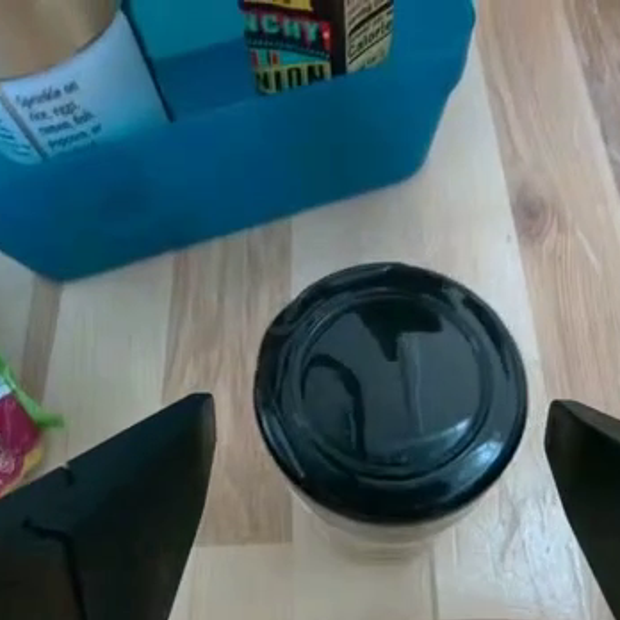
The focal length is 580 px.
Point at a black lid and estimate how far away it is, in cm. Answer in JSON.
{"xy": [391, 385], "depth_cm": 9.1}
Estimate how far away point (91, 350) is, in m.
0.215
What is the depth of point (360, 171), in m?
0.221
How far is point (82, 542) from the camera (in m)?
0.061
